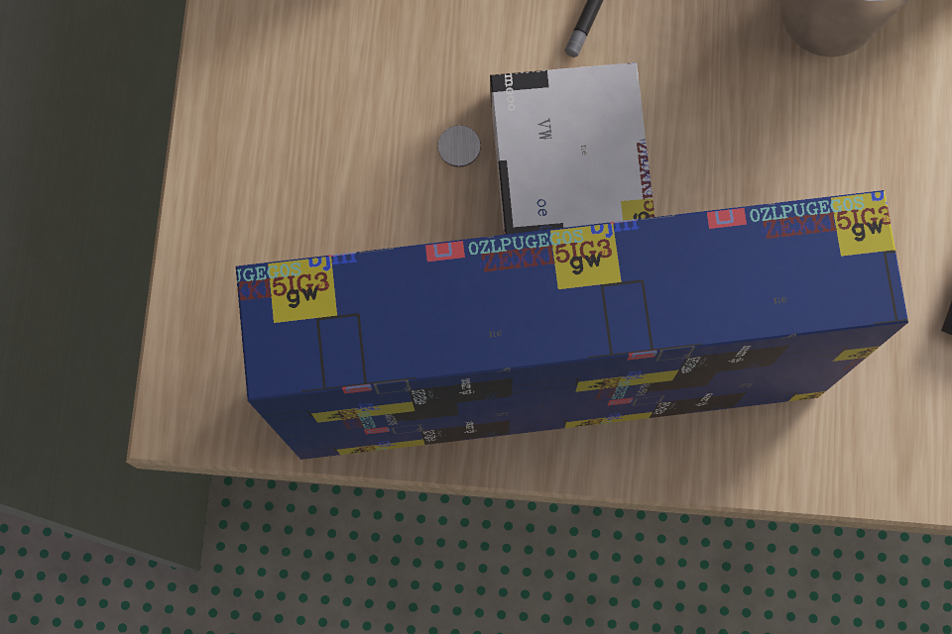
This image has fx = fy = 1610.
For the log: distance between the coin seen at (x=459, y=146) and the box seen at (x=570, y=148)?
62 millimeters
the camera and the coin seen at (x=459, y=146) more than 440 millimeters apart?
yes
How far does the surface at (x=332, y=495) sit from the surface at (x=86, y=633)?
292 millimeters
How far away from the viewer does the surface at (x=450, y=308) sit?
634 millimeters
Taking 300 millimeters as the threshold, is the box seen at (x=570, y=148) beyond it from the camera?
yes
